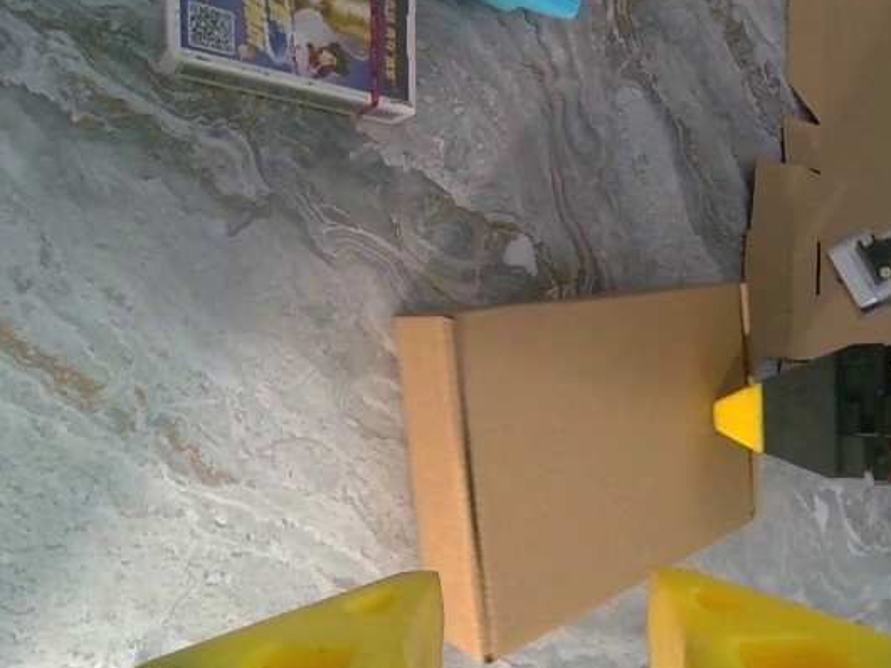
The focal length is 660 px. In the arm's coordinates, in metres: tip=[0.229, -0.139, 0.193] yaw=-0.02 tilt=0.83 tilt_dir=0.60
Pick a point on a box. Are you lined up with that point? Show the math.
Box: pixel (313, 29)
Where the gripper would land if it went straight down: (196, 458)
Error right in the picture ≈ 0.032 m
Error up in the picture ≈ 0.152 m
Picture right, in the arm's axes = (cos(yaw), sin(yaw)) = (cos(-0.02), sin(-0.02)) = (1.000, -0.020)
Picture up, in the arm's axes = (-sin(yaw), cos(yaw)) = (0.020, 1.000)
Move = error right × picture right + error up × picture up = 0.032 × (1.000, -0.020) + 0.152 × (0.020, 1.000) = (0.035, 0.151) m
New position = tip + move = (0.229, -0.139) + (0.035, 0.151) = (0.264, 0.012) m
Length of the move = √(0.035² + 0.151²) = 0.155 m
Lined up (within 0.02 m)? 0.155 ≥ 0.02, so no
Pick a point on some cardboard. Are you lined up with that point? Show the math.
Cardboard: pixel (575, 470)
Where the gripper would land if it went straight down: (196, 458)
Error right in the picture ≈ 0.143 m
Error up in the picture ≈ -0.014 m
Picture right, in the arm's axes = (cos(yaw), sin(yaw)) = (cos(-0.02), sin(-0.02)) = (1.000, -0.020)
Picture up, in the arm's axes = (-sin(yaw), cos(yaw)) = (0.020, 1.000)
Move = error right × picture right + error up × picture up = 0.143 × (1.000, -0.020) + (-0.014) × (0.020, 1.000) = (0.143, -0.017) m
New position = tip + move = (0.229, -0.139) + (0.143, -0.017) = (0.372, -0.156) m
Length of the move = √(0.143² + (-0.017)²) = 0.144 m
Lined up (within 0.02 m)? 0.144 ≥ 0.02, so no
